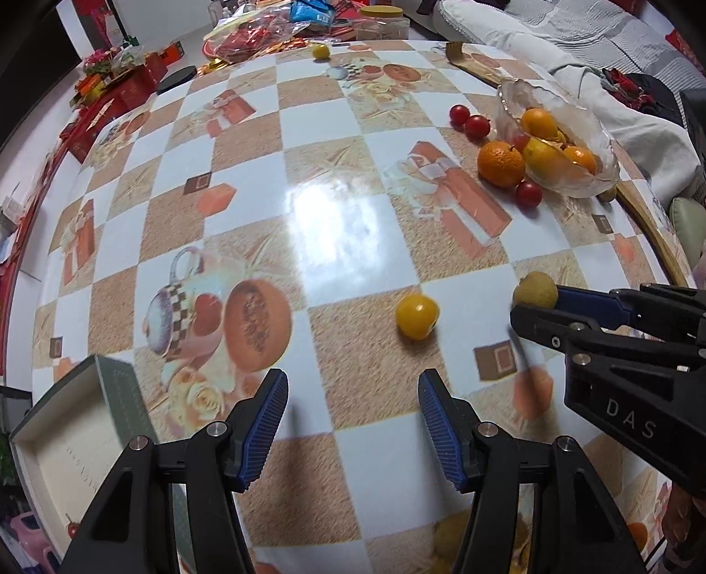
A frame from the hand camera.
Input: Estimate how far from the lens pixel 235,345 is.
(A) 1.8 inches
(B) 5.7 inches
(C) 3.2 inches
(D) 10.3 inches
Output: B
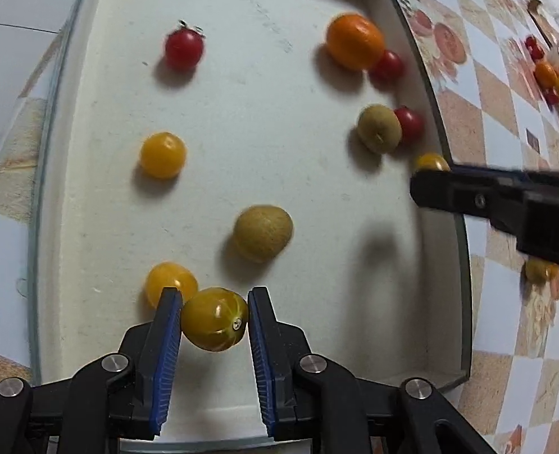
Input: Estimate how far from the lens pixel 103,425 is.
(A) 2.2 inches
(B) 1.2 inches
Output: A
